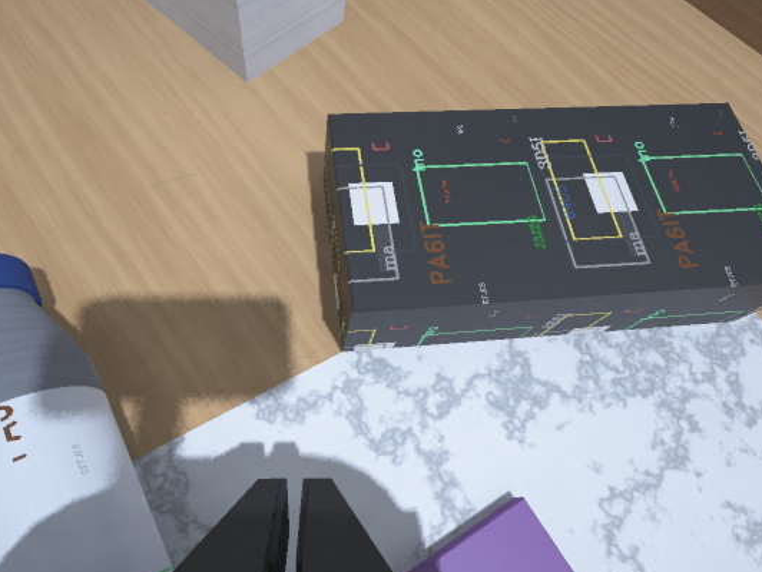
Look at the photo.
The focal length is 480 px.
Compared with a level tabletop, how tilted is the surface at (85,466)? 46 deg
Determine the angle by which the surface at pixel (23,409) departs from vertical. 67 deg
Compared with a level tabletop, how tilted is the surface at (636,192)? 0 deg
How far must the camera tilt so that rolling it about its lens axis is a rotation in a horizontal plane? 27 deg
